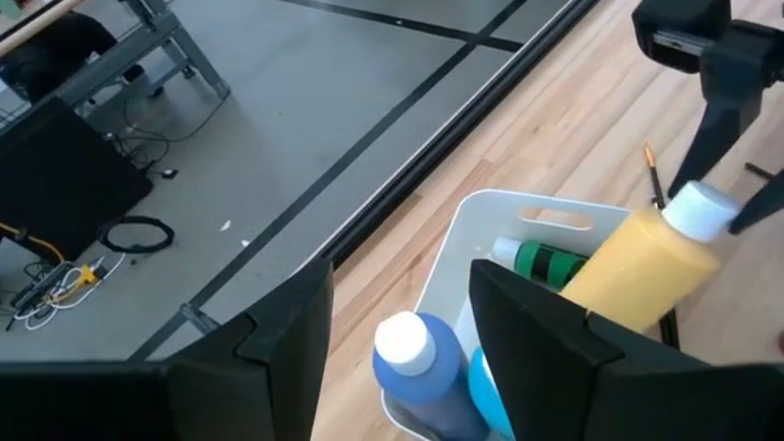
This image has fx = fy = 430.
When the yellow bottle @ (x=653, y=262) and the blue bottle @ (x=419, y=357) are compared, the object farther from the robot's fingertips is the yellow bottle.
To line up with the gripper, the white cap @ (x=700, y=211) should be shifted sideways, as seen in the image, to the left.
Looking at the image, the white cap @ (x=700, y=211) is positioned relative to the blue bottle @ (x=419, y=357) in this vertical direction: up.
